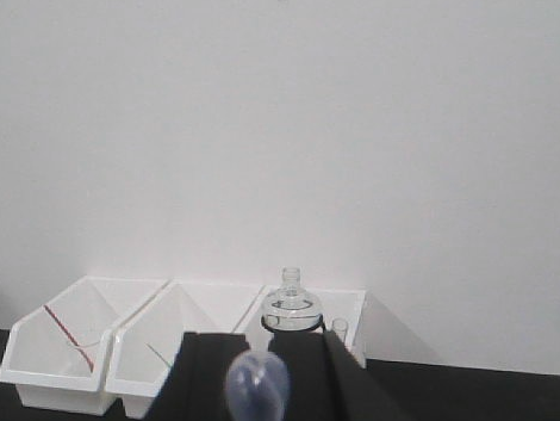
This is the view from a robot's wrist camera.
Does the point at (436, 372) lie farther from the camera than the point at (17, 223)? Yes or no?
no
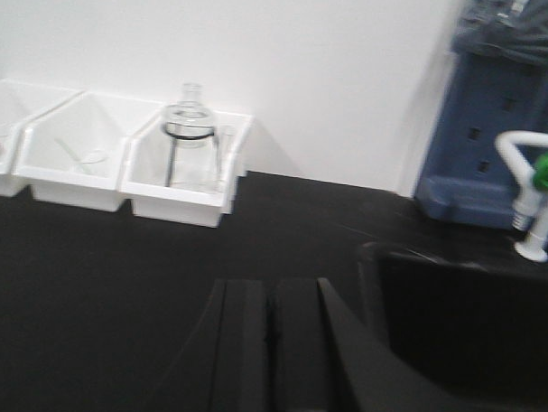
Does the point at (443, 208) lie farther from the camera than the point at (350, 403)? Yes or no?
yes
